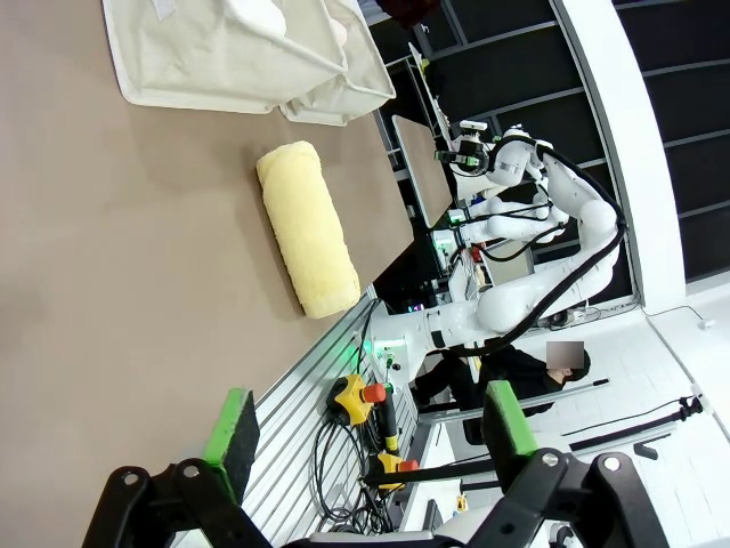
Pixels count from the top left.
Query: Depth comparison between the point at (418, 274) and the point at (159, 392): which is farther?
1) the point at (159, 392)
2) the point at (418, 274)
Result: 2)
Query: what's the real distance the point at (702, 303) to the point at (159, 392)
1) 1693 cm
2) 569 cm
3) 981 cm
Result: 2)
Query: Estimate the camera's range to the point at (543, 98).
1) 405 cm
2) 599 cm
3) 1306 cm
4) 884 cm
Result: 1)
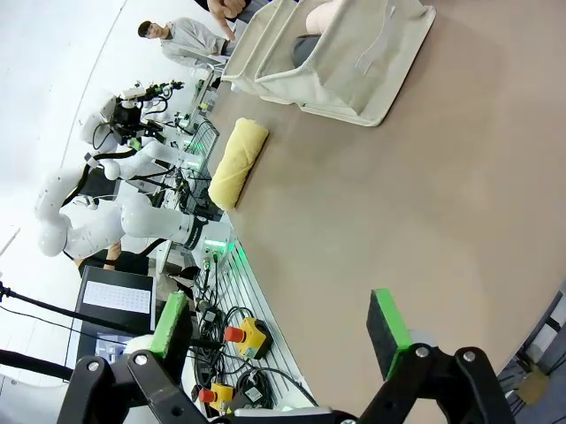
Query: Depth comparison between the point at (268, 279) and the point at (224, 133): which is farther?
1) the point at (268, 279)
2) the point at (224, 133)
Result: 2)
Query: what's the real distance the point at (224, 133) to the point at (110, 367)
1) 115 cm
2) 69 cm
3) 41 cm
4) 25 cm
Result: 1)
Query: Estimate the camera's range to the point at (270, 52).
1) 221 cm
2) 57 cm
3) 141 cm
4) 90 cm
Result: 2)
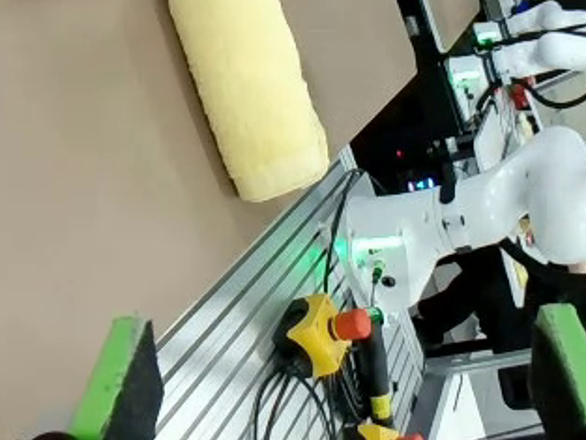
Query: Depth comparison between the point at (425, 12) and the point at (542, 180): which is farther?
1) the point at (425, 12)
2) the point at (542, 180)
Result: 1)
Query: what's the real distance the point at (542, 180) to the point at (135, 36)
1) 65 cm
2) 298 cm
3) 139 cm
Result: 1)
Query: Estimate the camera's range to the point at (341, 184).
1) 1150 cm
2) 109 cm
3) 239 cm
4) 524 cm
Result: 2)
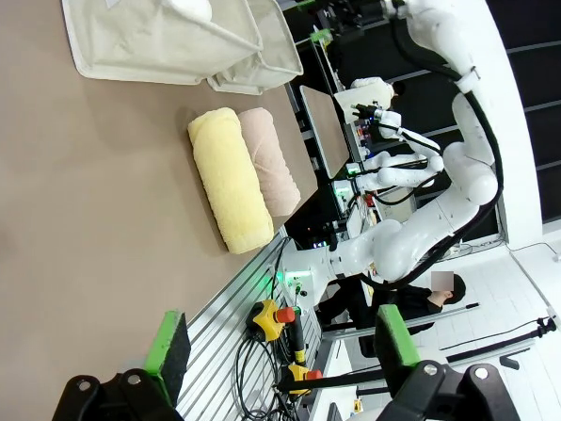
Query: Depth comparison between the point at (85, 283) and the point at (318, 100): which is farther?
1) the point at (85, 283)
2) the point at (318, 100)
Result: 2)
Query: what's the real distance the point at (57, 263) to the point at (527, 28)
1) 320 cm
2) 973 cm
3) 558 cm
Result: 3)
Query: Estimate the camera's range to the point at (43, 122).
1) 26 cm
2) 53 cm
Result: 1)
